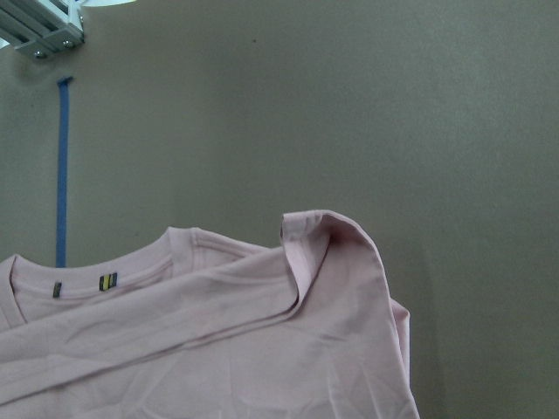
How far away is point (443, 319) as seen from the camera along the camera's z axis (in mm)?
237

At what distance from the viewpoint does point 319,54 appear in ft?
0.977

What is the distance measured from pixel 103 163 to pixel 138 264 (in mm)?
94

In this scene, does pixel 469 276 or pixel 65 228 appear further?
pixel 65 228

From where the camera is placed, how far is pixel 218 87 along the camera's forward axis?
31.8 centimetres

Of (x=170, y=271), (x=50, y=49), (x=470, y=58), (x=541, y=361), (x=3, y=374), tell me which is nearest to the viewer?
(x=541, y=361)

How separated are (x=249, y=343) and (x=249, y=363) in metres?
0.012

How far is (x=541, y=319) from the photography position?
0.221 m

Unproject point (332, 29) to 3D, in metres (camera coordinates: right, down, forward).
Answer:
(0.038, -0.132, 0.299)

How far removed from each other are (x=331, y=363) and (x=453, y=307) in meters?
0.080

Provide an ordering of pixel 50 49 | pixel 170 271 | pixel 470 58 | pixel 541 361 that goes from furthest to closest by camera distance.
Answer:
pixel 50 49 > pixel 170 271 > pixel 470 58 > pixel 541 361

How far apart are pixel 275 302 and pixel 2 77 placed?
14.18 inches

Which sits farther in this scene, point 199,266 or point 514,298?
point 199,266

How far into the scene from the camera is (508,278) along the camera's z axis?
23.1 centimetres

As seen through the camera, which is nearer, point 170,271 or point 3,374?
point 170,271

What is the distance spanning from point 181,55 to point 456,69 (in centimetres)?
21.4

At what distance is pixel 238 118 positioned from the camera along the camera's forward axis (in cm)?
30.7

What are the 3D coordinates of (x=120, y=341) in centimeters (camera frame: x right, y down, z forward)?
(-11.8, 9.9, 29.7)

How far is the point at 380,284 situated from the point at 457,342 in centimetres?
5.3

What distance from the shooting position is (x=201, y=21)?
337mm

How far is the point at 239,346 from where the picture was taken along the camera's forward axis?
268 mm

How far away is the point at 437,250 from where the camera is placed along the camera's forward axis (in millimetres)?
245

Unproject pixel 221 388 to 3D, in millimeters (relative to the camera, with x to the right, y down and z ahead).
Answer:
(-39, 119, 266)
